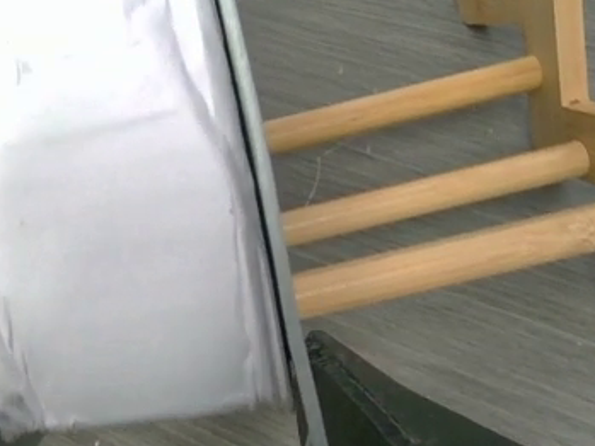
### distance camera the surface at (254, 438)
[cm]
30.4 cm

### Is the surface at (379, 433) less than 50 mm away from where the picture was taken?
no

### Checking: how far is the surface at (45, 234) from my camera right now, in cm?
10.2 cm

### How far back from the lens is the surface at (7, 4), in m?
0.100 m

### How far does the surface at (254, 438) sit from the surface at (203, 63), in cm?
23.0 cm

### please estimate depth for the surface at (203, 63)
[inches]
4.1 in

